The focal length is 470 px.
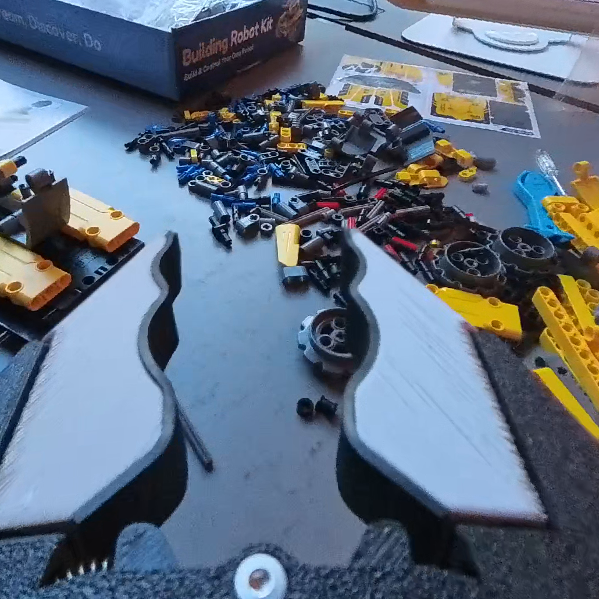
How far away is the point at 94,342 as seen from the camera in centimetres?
8.9

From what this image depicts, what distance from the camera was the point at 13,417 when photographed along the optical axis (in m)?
0.073

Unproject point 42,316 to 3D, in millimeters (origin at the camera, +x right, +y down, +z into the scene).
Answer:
(-114, 7, 199)

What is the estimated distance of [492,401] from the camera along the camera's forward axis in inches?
3.27

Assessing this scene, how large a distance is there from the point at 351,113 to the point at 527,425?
1.195 ft

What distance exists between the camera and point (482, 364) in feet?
0.298

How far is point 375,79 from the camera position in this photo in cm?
47.1

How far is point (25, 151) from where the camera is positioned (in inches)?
12.88

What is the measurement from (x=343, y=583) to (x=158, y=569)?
2.2cm

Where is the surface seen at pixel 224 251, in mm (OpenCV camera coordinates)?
(-46, -29, 274)

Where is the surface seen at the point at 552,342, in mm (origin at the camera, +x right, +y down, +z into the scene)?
(121, 20, 240)

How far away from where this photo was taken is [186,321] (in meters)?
0.235

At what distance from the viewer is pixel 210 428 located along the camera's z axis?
19.7 centimetres

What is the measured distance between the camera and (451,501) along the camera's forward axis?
0.067 m
